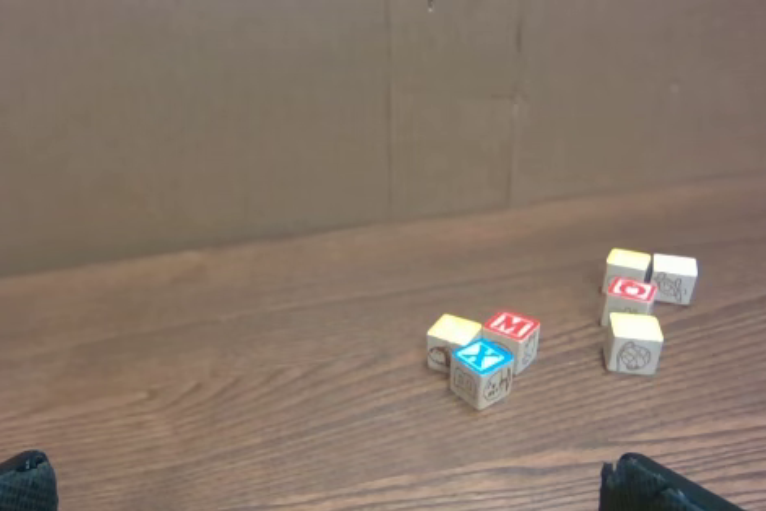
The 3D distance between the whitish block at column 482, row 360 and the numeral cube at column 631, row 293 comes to 14.5cm.
